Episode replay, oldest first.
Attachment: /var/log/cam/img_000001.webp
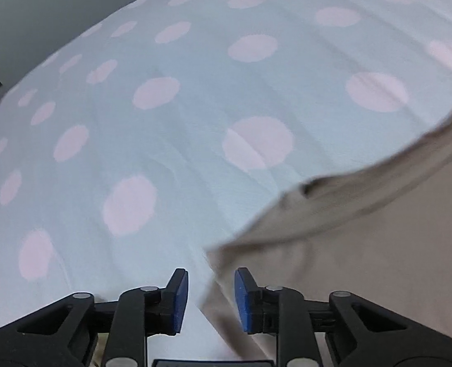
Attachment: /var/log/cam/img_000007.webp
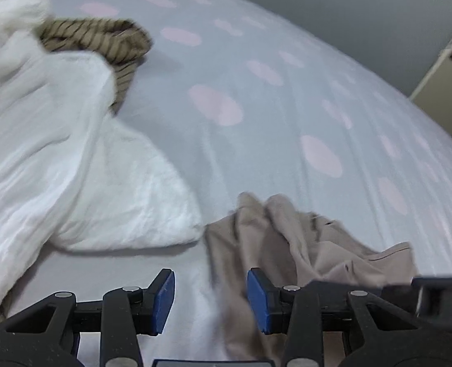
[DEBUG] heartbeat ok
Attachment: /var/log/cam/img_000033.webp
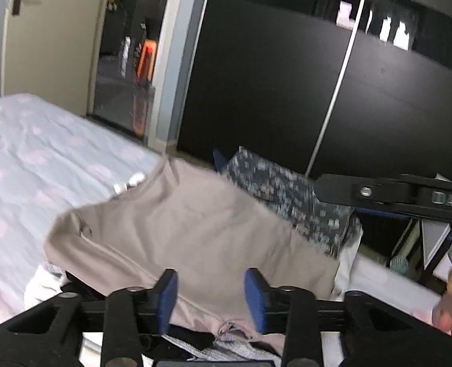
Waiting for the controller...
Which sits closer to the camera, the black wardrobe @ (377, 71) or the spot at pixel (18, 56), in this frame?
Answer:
the black wardrobe @ (377, 71)
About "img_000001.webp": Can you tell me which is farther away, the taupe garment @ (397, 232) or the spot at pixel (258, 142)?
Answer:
the spot at pixel (258, 142)
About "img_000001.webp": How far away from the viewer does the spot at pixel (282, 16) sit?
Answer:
42 cm
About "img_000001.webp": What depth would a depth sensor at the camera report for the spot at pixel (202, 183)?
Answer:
29 cm
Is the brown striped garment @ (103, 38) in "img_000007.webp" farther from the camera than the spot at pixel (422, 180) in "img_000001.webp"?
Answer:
yes
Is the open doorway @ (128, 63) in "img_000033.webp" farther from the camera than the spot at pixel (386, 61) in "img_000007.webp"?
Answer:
yes
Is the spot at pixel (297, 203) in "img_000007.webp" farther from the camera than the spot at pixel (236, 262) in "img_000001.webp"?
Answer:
yes
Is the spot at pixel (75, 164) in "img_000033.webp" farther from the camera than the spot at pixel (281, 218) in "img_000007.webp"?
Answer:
yes
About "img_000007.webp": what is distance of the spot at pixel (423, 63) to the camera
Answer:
157 cm
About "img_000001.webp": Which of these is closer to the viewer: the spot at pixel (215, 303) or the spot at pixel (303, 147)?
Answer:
the spot at pixel (215, 303)
